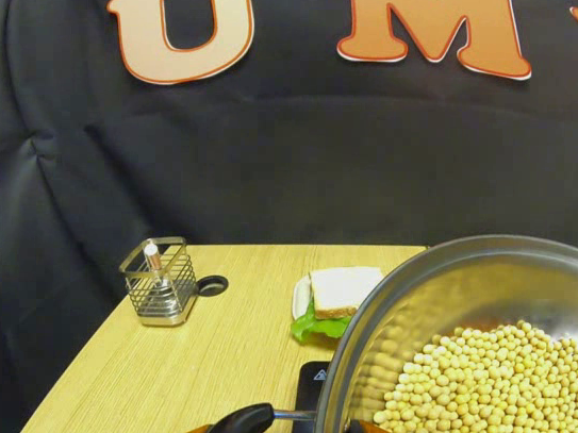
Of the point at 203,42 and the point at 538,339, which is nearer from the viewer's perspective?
the point at 538,339

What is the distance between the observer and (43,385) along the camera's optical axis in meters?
0.56

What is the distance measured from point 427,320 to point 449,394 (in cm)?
5.4

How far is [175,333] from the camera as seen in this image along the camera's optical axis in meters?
0.38

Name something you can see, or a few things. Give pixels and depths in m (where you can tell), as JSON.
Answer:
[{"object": "steel pot", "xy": [509, 284], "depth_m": 0.193}, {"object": "wire basket", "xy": [160, 282]}, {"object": "sandwich", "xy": [339, 295], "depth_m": 0.372}]

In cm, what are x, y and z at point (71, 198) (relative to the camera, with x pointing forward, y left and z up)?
(60.8, 45.5, 6.5)

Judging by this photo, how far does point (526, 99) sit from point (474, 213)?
266 mm

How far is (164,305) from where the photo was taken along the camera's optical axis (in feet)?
1.30

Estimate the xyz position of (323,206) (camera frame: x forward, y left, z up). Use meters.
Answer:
(0.582, -0.059, 0.020)

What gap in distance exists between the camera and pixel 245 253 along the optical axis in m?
0.57

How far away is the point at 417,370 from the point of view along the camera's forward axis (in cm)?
17.1

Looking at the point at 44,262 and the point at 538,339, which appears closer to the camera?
the point at 538,339

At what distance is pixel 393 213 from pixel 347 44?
0.33m

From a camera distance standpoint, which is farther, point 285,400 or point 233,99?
point 233,99

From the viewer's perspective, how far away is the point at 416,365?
174 mm

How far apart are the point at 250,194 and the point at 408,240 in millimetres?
299

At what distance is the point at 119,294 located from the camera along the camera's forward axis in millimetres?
739

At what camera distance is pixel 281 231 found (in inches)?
24.10
